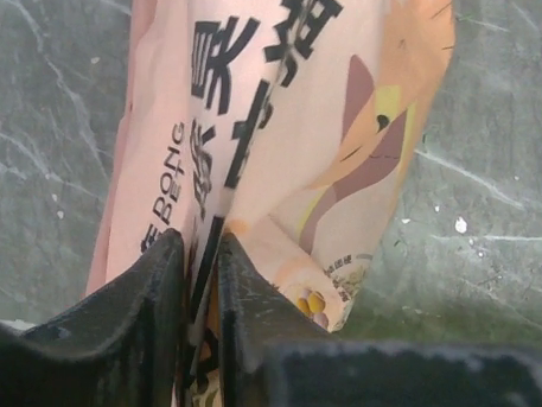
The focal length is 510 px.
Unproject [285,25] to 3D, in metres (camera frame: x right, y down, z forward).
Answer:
(0.003, -0.041, 0.116)

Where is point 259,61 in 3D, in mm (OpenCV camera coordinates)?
(-3, -33, 116)

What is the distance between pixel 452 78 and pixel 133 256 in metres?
0.21

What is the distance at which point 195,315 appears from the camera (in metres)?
0.12

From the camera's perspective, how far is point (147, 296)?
95mm

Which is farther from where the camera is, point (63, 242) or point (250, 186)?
point (63, 242)

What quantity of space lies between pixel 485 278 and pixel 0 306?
0.924 feet

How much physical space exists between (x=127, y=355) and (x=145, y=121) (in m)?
0.10

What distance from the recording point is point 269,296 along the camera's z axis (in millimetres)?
97

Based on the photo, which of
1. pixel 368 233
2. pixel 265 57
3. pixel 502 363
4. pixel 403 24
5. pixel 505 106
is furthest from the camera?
pixel 505 106

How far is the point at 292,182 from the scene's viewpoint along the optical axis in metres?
0.15

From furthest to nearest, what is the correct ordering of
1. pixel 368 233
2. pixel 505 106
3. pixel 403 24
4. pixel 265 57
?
pixel 505 106 → pixel 368 233 → pixel 403 24 → pixel 265 57

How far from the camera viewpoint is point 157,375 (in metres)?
0.10

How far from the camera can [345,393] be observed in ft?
0.11

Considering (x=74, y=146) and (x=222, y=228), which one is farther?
(x=74, y=146)

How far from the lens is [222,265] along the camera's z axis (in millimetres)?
120

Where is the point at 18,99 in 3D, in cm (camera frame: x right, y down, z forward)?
(-15.3, -6.3, 29.3)

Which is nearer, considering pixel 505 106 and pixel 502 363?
pixel 502 363

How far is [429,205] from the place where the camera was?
0.29m

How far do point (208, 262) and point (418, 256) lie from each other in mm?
193

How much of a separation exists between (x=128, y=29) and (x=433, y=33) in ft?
0.59

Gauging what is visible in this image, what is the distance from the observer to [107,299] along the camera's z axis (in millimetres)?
92

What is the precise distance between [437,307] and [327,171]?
0.552 ft
